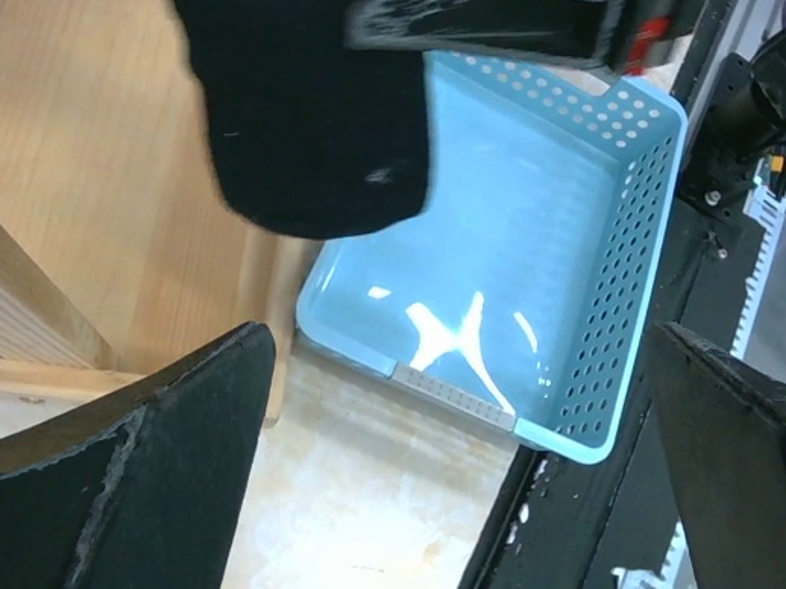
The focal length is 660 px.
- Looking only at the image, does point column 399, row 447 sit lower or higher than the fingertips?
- Lower.
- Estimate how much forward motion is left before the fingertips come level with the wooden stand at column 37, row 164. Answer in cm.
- 23 centimetres.
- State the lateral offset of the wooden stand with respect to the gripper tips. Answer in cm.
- Left 27 centimetres.
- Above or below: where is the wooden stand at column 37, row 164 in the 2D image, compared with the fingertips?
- Above.
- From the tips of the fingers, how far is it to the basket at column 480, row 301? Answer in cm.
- 35 centimetres.
